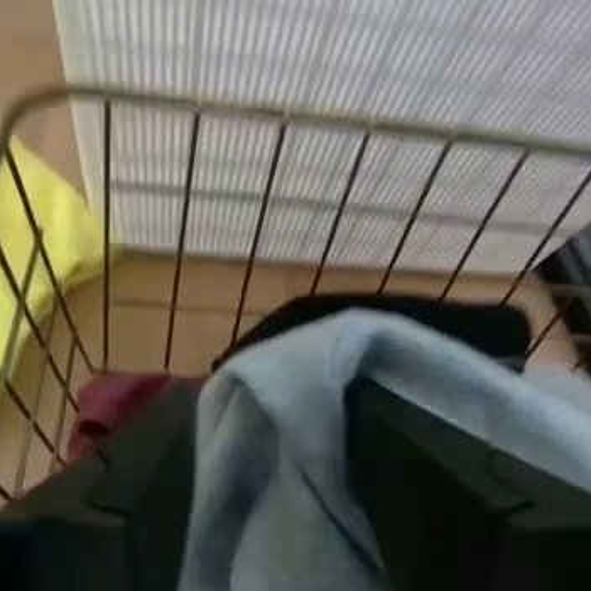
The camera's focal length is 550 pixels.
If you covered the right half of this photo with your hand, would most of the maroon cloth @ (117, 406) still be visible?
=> yes
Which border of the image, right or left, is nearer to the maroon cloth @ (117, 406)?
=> left
